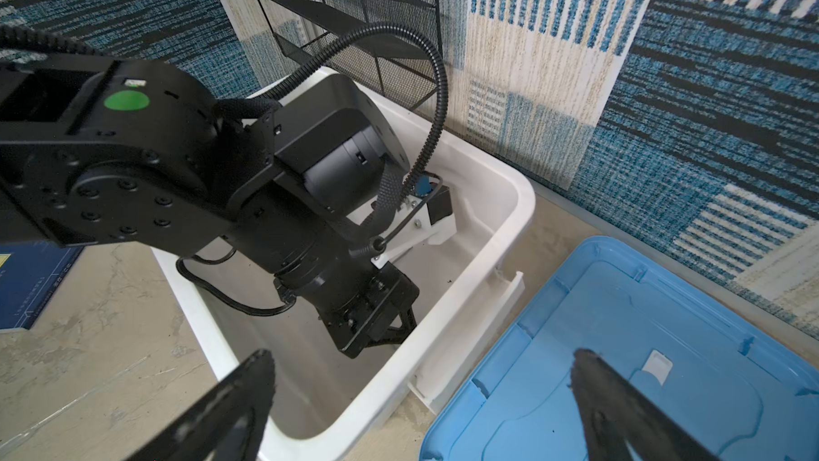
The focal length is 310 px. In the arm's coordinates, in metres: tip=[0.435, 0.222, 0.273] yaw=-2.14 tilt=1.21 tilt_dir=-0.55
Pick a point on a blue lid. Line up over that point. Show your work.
Blue lid: pixel (752, 401)
Going straight down, the gripper lands at: (434, 454)
Error right in the image ≈ 0.300 m
Error up in the image ≈ 0.032 m
Image right, in the arm's axes = (cos(yaw), sin(yaw)) = (cos(-2.14), sin(-2.14)) = (-0.539, -0.842)
Image up, in the arm's axes = (-sin(yaw), cos(yaw)) = (0.842, -0.539)
Move = error right · image right + error up · image up = 0.300 · (-0.539, -0.842) + 0.032 · (0.842, -0.539) = (-0.135, -0.270) m
Target = tip + move = (0.435, 0.222) + (-0.135, -0.270) = (0.300, -0.048) m
Length of the move = √((-0.135)² + (-0.270)²) = 0.302 m
Lined up to begin with (within 0.02 m)? 0.302 ≥ 0.02, so no
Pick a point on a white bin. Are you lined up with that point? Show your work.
White bin: pixel (466, 277)
Going straight down, the gripper lands at: (434, 454)
Error right in the image ≈ 0.026 m
Error up in the image ≈ 0.072 m
Image right, in the arm's axes = (cos(yaw), sin(yaw)) = (cos(-2.14), sin(-2.14)) = (-0.539, -0.842)
Image up, in the arm's axes = (-sin(yaw), cos(yaw)) = (0.842, -0.539)
Move = error right · image right + error up · image up = 0.026 · (-0.539, -0.842) + 0.072 · (0.842, -0.539) = (0.047, -0.061) m
Target = tip + move = (0.435, 0.222) + (0.047, -0.061) = (0.482, 0.161) m
Length of the move = √(0.047² + (-0.061)²) = 0.077 m
Lined up (within 0.02 m)? 0.077 ≥ 0.02, so no
